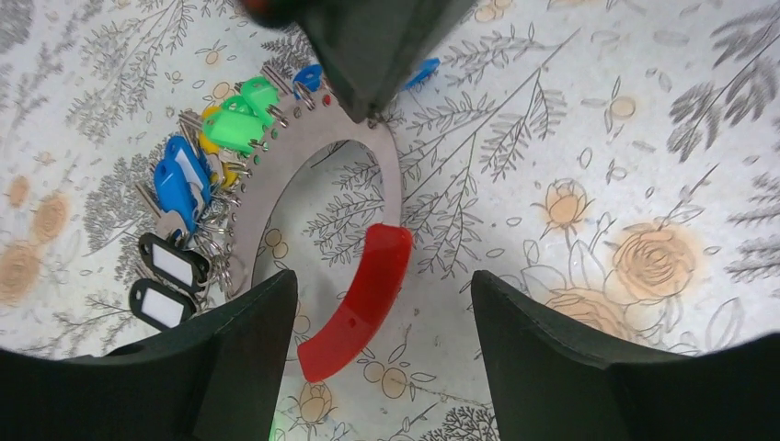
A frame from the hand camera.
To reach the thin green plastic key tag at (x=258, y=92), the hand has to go left.
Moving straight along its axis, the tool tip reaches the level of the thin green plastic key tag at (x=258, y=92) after 10 centimeters.
